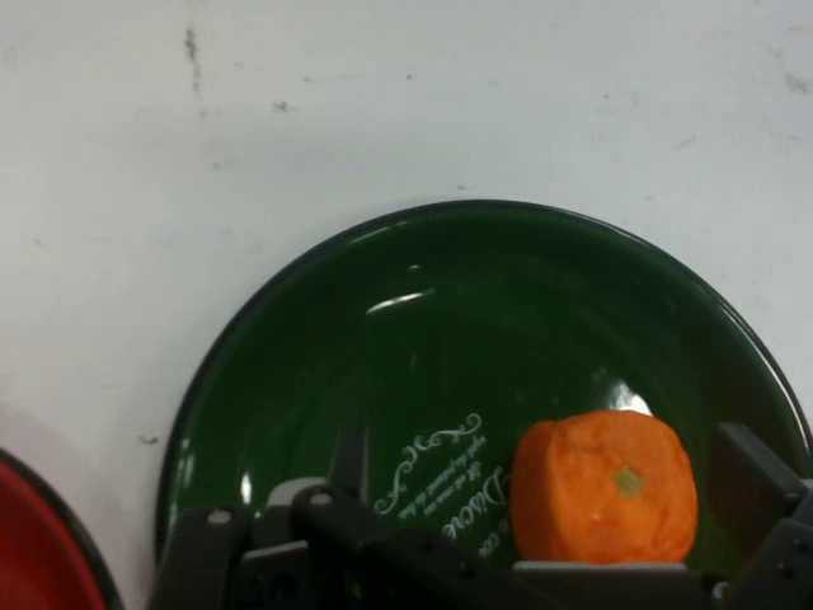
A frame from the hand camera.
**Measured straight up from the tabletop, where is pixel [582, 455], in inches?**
2

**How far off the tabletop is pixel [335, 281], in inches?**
1

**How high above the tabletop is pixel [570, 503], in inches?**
2

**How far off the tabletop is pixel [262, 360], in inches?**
1

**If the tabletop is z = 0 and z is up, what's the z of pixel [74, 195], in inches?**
0

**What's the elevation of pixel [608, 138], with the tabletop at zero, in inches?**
0

